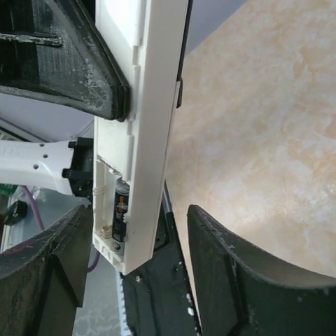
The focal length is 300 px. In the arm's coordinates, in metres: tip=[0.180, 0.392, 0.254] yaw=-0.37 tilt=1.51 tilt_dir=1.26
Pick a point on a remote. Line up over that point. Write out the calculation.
Remote: at (145, 105)
Spot straight below the gripper: (137, 211)
Gap right in the image ≈ 0.042 m
Gap up in the image ≈ 0.012 m
Image right, in the arm's axes = (cos(yaw), sin(yaw)) = (cos(-0.37), sin(-0.37)) = (0.932, -0.362)
Image up, in the arm's axes = (-sin(yaw), cos(yaw)) = (0.362, 0.932)
Move = gap right × image right + gap up × image up = 0.042 × (0.932, -0.362) + 0.012 × (0.362, 0.932) = (0.043, -0.004) m
Target = tip + move = (0.180, 0.392) + (0.043, -0.004) = (0.223, 0.388) m
Length of the move = √(0.043² + (-0.004)²) = 0.043 m
Already lined up (within 0.02 m)? 0.043 ≥ 0.02, so no
